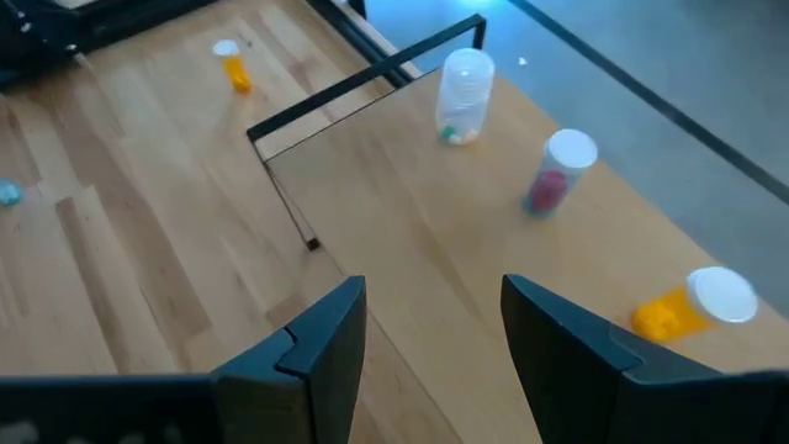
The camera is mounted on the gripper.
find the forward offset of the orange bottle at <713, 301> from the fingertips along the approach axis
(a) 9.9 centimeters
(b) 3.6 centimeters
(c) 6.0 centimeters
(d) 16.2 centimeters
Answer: (c) 6.0 centimeters
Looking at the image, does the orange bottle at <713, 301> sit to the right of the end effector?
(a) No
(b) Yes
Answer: (b) Yes
